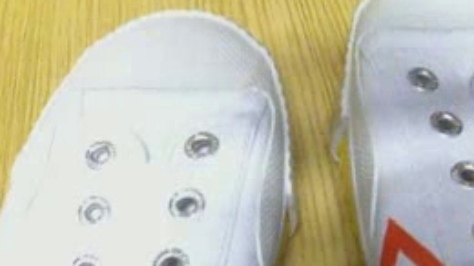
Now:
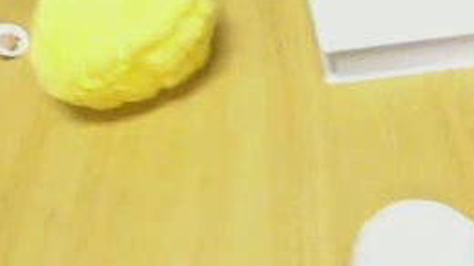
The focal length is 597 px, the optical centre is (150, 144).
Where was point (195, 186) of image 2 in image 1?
out of view
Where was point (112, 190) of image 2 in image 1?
out of view
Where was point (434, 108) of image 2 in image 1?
out of view
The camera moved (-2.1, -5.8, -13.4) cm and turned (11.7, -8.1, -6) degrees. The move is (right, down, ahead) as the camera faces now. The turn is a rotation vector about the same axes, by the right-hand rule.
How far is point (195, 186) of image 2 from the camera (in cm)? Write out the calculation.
In image 1: out of view, so can't triangulate
Estimated depth ~ 41.8 cm
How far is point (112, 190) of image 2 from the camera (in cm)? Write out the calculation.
In image 1: out of view, so can't triangulate
Estimated depth ~ 44.3 cm
